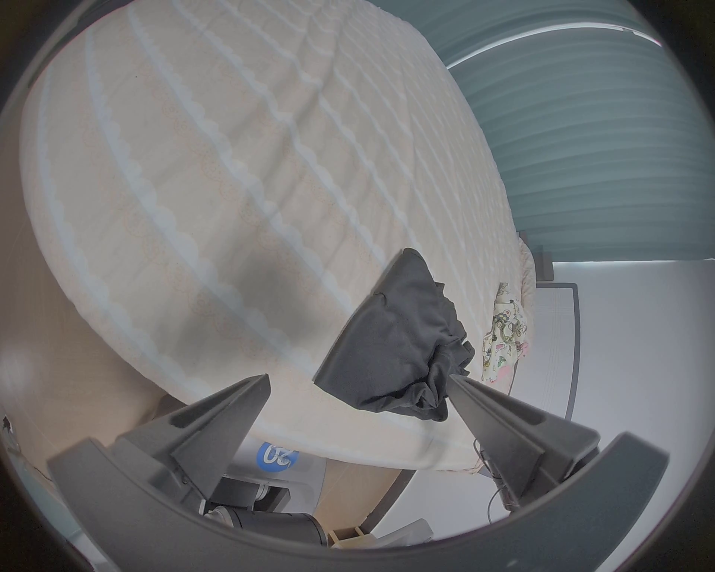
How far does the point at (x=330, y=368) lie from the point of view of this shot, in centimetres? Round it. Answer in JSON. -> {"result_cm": 19}
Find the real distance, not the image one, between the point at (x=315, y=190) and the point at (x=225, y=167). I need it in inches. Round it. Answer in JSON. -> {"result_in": 4}
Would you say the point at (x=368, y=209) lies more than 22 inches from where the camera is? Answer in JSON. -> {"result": false}
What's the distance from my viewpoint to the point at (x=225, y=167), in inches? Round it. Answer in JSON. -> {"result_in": 5}
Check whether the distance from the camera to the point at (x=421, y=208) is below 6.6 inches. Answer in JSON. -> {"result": false}
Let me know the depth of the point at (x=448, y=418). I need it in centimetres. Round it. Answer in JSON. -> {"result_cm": 40}
